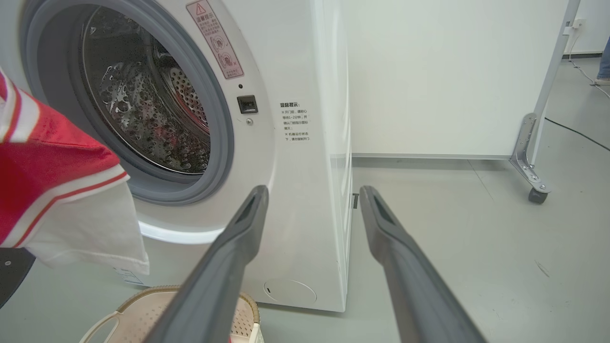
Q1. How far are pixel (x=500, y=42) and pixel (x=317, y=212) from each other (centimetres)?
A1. approx. 67.6 cm

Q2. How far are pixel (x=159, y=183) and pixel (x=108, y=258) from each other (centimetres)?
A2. approx. 19.4 cm

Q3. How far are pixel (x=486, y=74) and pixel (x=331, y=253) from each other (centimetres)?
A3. approx. 66.2 cm

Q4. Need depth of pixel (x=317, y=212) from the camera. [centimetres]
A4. approx. 31.7 cm

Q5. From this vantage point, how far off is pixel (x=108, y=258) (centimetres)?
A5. approx. 23.9 cm

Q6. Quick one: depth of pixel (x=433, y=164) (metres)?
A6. approx. 0.889 m

